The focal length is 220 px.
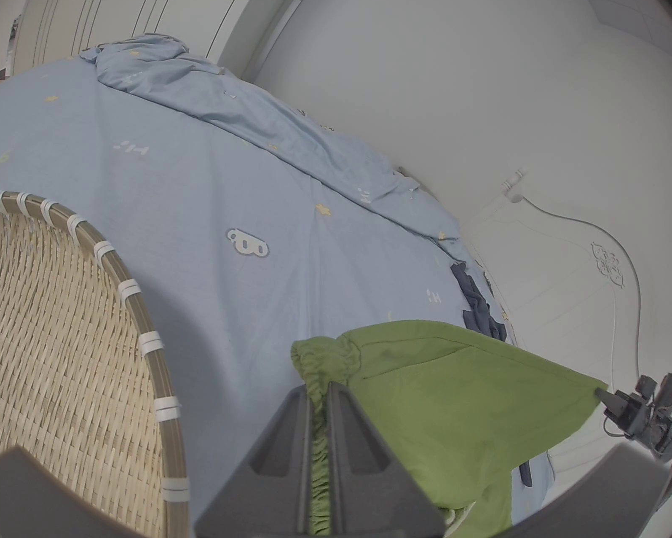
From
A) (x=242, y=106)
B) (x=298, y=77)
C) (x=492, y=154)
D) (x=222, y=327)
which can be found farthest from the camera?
(x=492, y=154)

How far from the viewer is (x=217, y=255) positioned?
20.0 cm

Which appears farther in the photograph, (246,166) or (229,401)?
(246,166)

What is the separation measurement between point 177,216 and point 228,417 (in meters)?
0.200

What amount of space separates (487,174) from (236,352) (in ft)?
5.484

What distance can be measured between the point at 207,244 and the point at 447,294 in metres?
0.552

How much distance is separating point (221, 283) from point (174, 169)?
18.5 centimetres

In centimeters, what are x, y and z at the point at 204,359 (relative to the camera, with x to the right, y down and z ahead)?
(-9.9, 6.8, 14.0)

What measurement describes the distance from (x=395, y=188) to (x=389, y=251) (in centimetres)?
26.3

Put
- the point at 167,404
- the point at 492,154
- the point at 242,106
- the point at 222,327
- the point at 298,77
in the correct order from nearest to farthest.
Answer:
1. the point at 167,404
2. the point at 222,327
3. the point at 242,106
4. the point at 298,77
5. the point at 492,154

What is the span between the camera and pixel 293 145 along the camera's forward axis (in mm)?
446

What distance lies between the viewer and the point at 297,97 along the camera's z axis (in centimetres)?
113.4

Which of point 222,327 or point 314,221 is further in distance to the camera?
point 314,221

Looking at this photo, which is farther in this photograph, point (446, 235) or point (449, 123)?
point (449, 123)

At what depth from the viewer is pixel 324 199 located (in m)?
0.424

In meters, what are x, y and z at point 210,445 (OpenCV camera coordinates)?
(-0.083, 0.120, 0.105)

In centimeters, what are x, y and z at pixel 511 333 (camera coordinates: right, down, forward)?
(80.5, 28.3, 81.8)

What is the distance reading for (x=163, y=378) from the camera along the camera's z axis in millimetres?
62

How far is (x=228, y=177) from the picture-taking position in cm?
28.3

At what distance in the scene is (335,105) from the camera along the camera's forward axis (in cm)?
118.7

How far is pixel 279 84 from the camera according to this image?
41.79 inches

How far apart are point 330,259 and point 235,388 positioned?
21.2 centimetres

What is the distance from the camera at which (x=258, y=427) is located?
13.3 centimetres
